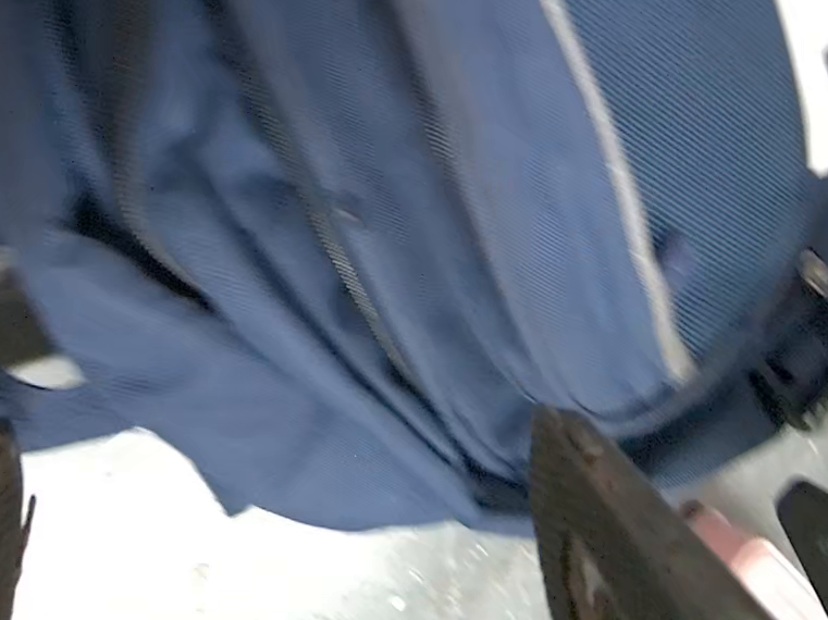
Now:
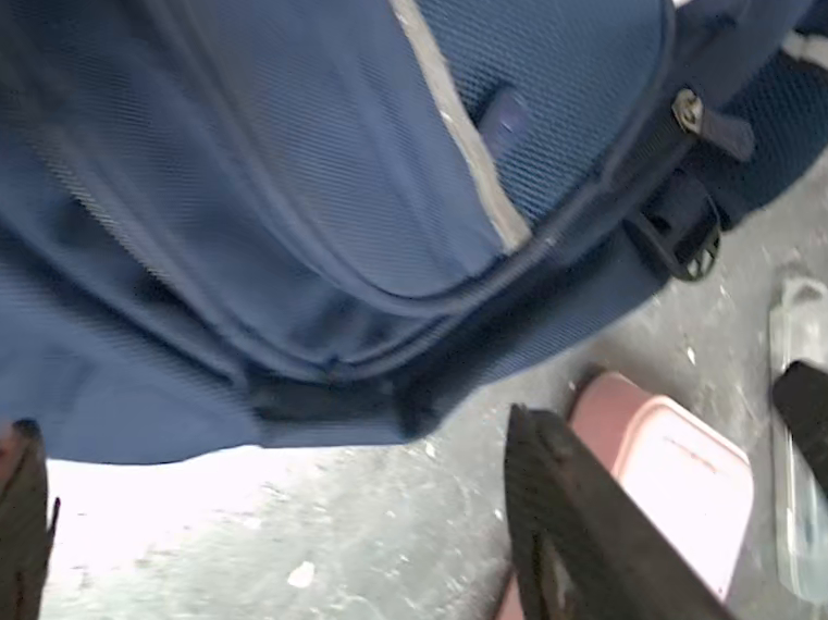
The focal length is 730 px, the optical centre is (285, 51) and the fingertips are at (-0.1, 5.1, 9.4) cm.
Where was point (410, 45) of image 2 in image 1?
[615, 191]
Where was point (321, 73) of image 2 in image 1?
[547, 208]
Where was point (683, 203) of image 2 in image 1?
[803, 358]
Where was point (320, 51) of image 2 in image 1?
[548, 190]
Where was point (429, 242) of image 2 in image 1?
[612, 364]
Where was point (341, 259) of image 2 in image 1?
[551, 370]
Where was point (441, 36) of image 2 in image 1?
[636, 187]
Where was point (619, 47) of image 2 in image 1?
[767, 209]
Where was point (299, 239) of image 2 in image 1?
[521, 348]
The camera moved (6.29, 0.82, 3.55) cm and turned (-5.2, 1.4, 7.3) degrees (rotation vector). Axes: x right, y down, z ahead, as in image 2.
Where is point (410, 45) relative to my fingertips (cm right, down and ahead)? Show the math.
In image 1: (615, 191)
Lens distortion: small
Without the rotation = (615, 191) rotated by (5.2, -1.4, -7.3) degrees = (601, 82)
Shift in x = 601 - 410 = 191 px
Pixels from centre = 601 - 285 = 316 px
Depth = (focal length · move right - pixels from centre · move ahead) / shift = (730 · 6.29 - 316 · 3.55) / 191 = (4591.7 - 1121.8) / 191 = 3469.9 / 191 = 18.2 cm
Right of the camera = (x - centre x) · depth / focal length = (410 - 285) · 18.2 / 730 = 3.1 cm
Down from the camera = (y - centre y) · depth / focal length = (45 - 51) · 18.2 / 730 = -0.1 cm
From the fingertips = (right, down, depth) - fingertips = (3.1, -0.1, 18.2) - (-0.1, 5.1, 9.4) = (3.2, -5.2, 8.8) cm
Between the fingers? no
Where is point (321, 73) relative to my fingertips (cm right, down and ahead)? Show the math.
In image 1: (547, 208)
Lens distortion: small
Without the rotation = (547, 208) rotated by (5.2, -1.4, -7.3) degrees = (537, 106)
Shift in x = 537 - 321 = 216 px
Pixels from centre = 537 - 285 = 252 px
Depth = (focal length · move right - pixels from centre · move ahead) / shift = (730 · 6.29 - 252 · 3.55) / 216 = (4591.7 - 894.6) / 216 = 3697.1 / 216 = 17.1 cm
Right of the camera = (x - centre x) · depth / focal length = (321 - 285) · 17.1 / 730 = 0.8 cm
Down from the camera = (y - centre y) · depth / focal length = (73 - 51) · 17.1 / 730 = 0.5 cm
From the fingertips = (right, down, depth) - fingertips = (0.8, 0.5, 17.1) - (-0.1, 5.1, 9.4) = (0.9, -4.6, 7.7) cm
Between the fingers? no
